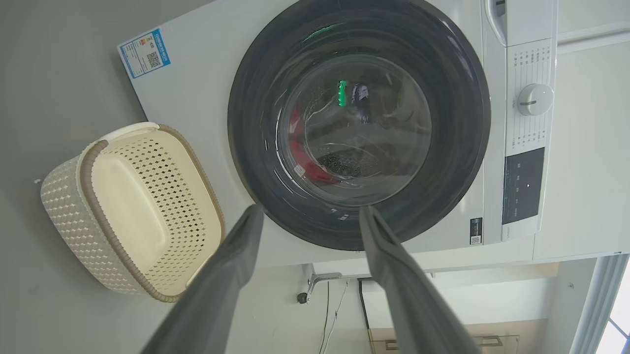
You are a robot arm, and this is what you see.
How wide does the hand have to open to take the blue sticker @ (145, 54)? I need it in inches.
The blue sticker @ (145, 54): about 2.5 in.
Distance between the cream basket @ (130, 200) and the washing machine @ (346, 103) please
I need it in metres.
About 0.497 m, straight-line.
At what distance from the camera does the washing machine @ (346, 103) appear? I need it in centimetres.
Looks like 49.4 cm.
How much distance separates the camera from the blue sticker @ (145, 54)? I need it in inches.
It's 17.6 in away.
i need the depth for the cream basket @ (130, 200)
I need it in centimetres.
49.9 cm or so.
